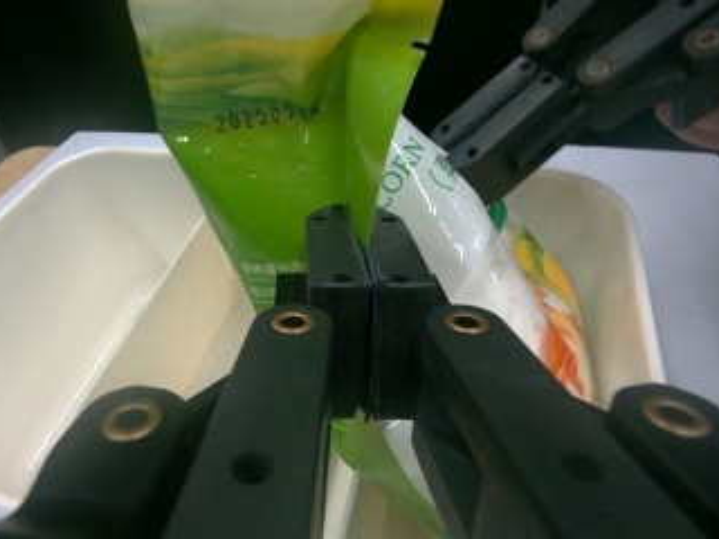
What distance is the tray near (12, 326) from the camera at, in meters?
The tray near (12, 326) sits about 0.195 m away.
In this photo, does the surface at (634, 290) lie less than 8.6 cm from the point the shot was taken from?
Nope.
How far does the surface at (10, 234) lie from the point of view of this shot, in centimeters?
Roughly 19.2 cm from the viewpoint.
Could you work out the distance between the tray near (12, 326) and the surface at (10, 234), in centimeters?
The distance is about 3.9 cm.
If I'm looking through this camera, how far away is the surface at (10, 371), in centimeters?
19.5 cm or so.
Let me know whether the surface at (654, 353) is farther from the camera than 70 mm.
Yep.
